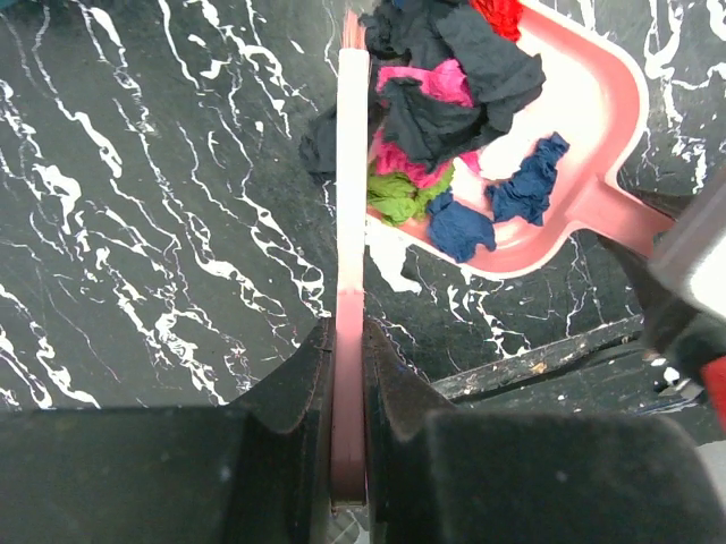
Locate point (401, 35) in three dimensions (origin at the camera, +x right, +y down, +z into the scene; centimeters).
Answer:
(2.4, -12.2, 22.4)

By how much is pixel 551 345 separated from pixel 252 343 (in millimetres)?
259

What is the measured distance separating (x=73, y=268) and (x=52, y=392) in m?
0.154

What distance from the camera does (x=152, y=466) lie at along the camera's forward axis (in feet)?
0.101

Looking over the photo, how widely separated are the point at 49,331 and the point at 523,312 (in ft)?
1.413

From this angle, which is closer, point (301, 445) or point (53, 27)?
point (301, 445)

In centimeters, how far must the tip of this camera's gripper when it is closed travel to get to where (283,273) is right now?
22.6

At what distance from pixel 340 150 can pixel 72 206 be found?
31.6 centimetres

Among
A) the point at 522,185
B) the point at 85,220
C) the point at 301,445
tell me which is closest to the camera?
the point at 301,445

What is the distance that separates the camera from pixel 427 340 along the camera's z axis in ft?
1.249

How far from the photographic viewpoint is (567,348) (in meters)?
0.372

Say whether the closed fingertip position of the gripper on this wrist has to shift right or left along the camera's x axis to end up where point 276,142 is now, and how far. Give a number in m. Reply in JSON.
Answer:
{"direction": "left", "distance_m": 0.055}

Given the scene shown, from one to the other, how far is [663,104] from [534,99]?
124 millimetres

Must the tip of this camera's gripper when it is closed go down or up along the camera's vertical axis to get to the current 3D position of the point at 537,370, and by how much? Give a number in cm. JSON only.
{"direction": "down", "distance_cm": 6.4}

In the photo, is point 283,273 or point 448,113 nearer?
point 448,113

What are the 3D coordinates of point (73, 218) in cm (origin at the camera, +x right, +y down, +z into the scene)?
(-23.3, -4.8, 36.4)

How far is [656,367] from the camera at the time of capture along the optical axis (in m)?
0.373

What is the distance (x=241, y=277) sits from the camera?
0.372 meters

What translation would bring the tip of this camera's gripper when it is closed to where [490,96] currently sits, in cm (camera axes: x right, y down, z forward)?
(6.7, -10.4, 6.2)

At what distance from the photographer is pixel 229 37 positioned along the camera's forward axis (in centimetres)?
29.7

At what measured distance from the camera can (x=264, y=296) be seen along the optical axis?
0.378m

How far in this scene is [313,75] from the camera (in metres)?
0.302

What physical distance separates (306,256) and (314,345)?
0.807 ft

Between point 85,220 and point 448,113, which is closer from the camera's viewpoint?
point 448,113

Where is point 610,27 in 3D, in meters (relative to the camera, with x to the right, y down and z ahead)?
(0.160, -0.155, 0.274)

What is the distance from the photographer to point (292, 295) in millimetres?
375

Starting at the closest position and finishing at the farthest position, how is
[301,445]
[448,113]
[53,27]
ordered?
[301,445] → [448,113] → [53,27]
